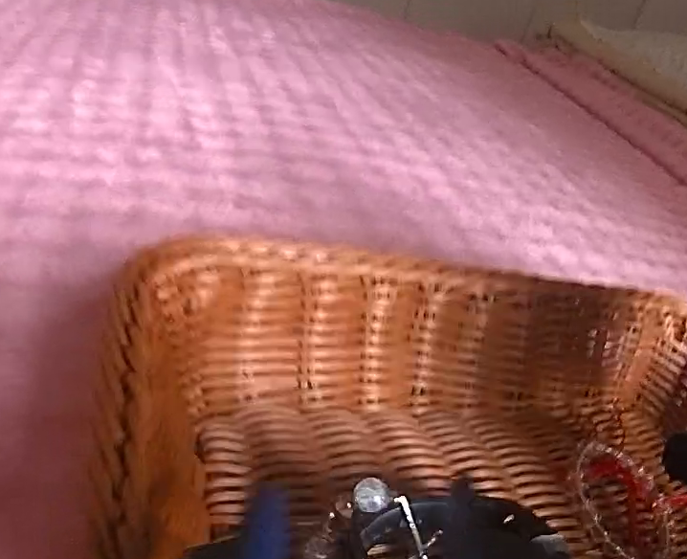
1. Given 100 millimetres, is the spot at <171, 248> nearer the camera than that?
no
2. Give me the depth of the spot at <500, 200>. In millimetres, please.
about 464 millimetres
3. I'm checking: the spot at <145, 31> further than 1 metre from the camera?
no
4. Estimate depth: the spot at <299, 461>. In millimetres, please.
about 200 millimetres
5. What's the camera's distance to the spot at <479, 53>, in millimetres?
about 1091 millimetres
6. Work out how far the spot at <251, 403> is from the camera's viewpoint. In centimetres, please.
about 21.8 centimetres
